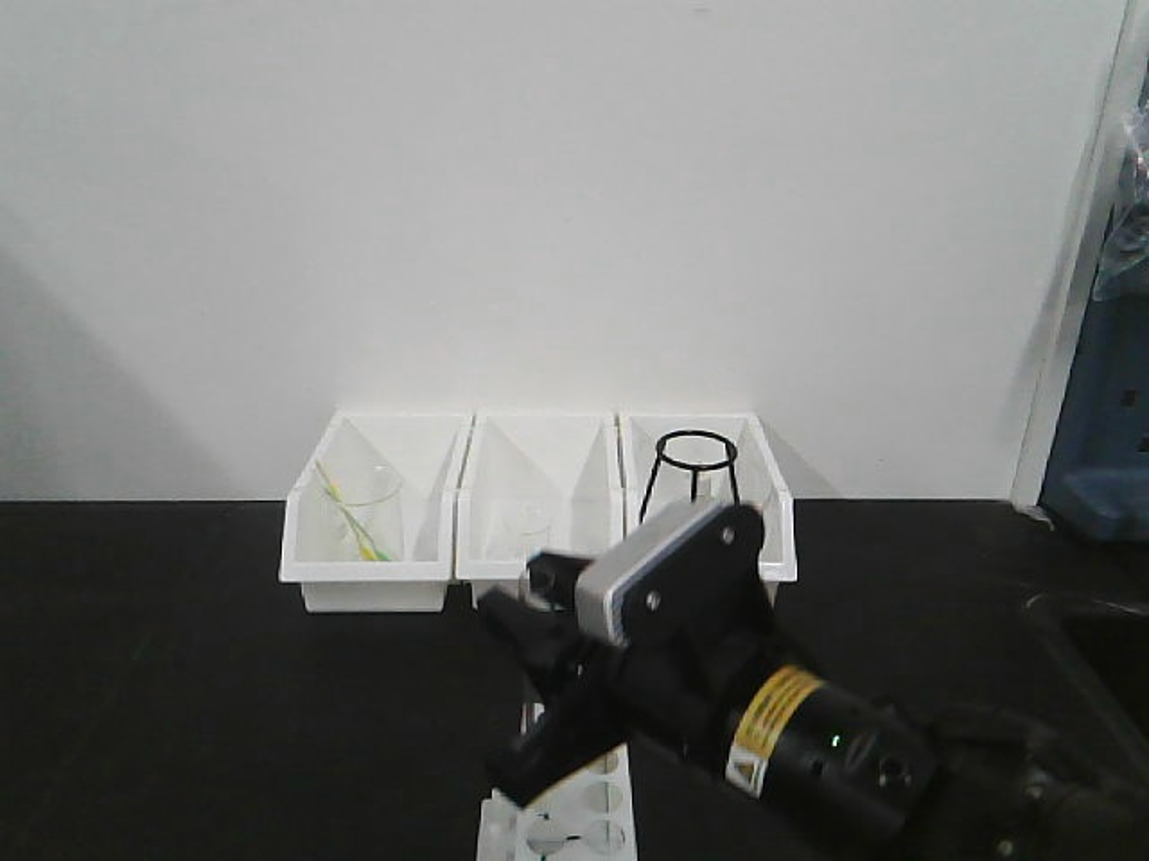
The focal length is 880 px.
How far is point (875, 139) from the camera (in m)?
0.88
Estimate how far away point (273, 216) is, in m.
0.91
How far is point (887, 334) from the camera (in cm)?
96.0
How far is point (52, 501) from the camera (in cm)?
102.6
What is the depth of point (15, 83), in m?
0.84
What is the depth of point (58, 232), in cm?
90.7
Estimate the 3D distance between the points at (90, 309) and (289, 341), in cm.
21.2
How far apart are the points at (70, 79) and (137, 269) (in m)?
0.19
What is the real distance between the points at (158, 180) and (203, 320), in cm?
14.9
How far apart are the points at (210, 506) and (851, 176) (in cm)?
80.1
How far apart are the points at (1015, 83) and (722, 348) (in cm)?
37.8
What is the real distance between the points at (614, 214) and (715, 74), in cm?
16.3
